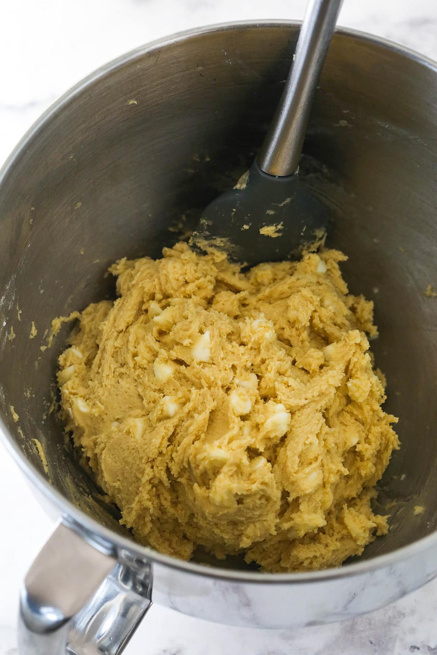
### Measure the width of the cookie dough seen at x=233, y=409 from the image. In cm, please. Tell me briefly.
16.7 centimetres wide.

